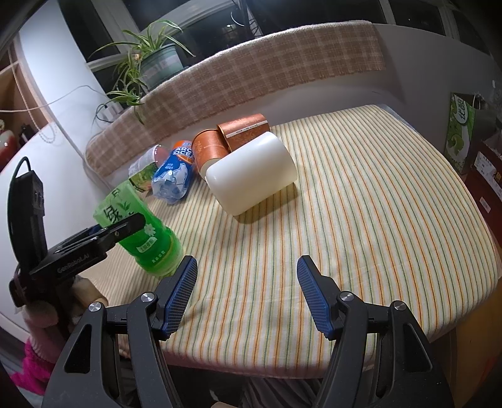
Query: Right or left? Which way must the potted plant be moved for it to appear horizontally centred in the photo?
Result: Right.
Query: Left or right: which way does the potted plant travel to reach the white cup in this shot?
Result: Right.
Query: Judging by depth from the camera, is the white cup closer or farther than the potted plant?
Result: Closer.
Query: Compared with 0.032 m, is the white cup narrower?
Result: No.
Query: As the frame is displayed, does the potted plant sit down or up from the white cup?
Result: Up.
